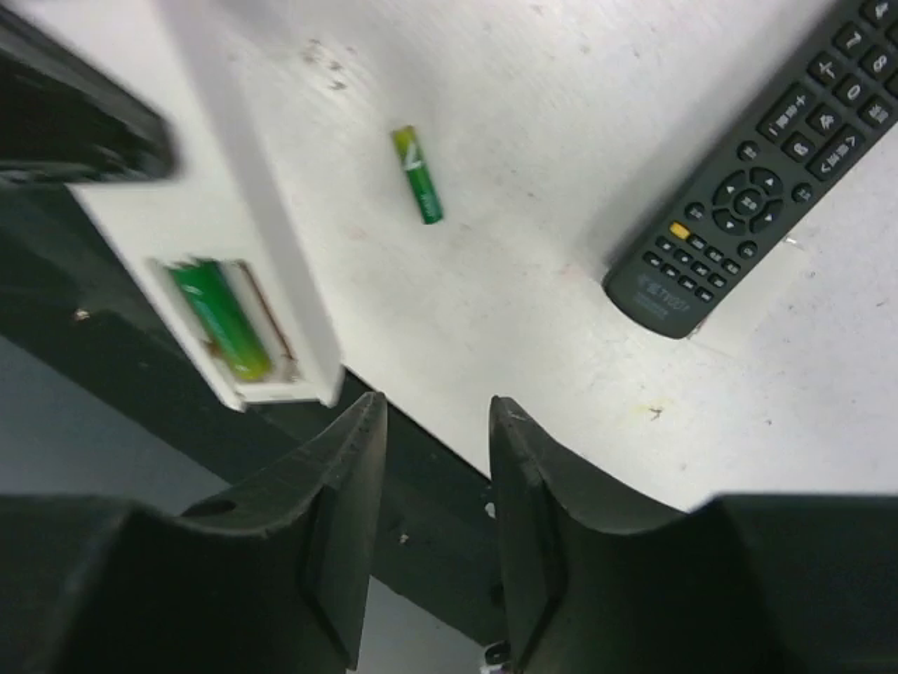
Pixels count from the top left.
- From the middle of the image, which direction, left or right, should a sideways sweep go so that it reaches the border having never met the black remote?
1) right
2) left
- 2)
- For someone facing the camera, would it be right to tell them the green battery near (407, 143) is on their left compared to the black remote?
1) no
2) yes
- 1)
